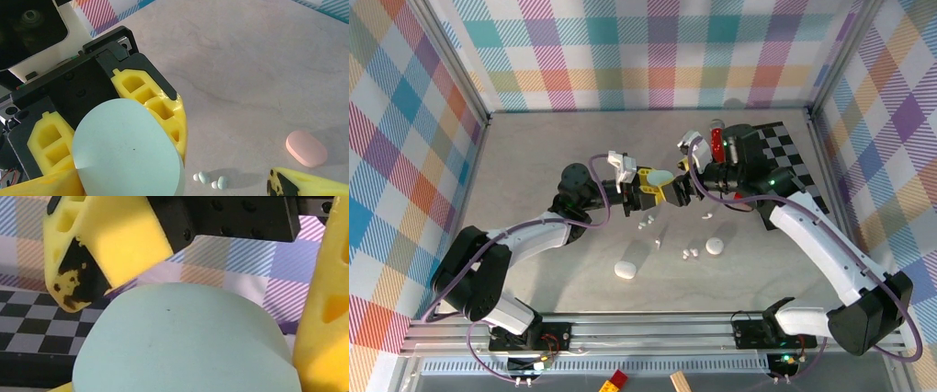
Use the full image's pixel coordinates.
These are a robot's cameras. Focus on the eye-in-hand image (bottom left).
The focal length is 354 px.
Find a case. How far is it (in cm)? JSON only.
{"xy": [187, 378], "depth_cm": 6.1}
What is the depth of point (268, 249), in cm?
68.7
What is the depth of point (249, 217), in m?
0.152
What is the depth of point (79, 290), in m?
0.124
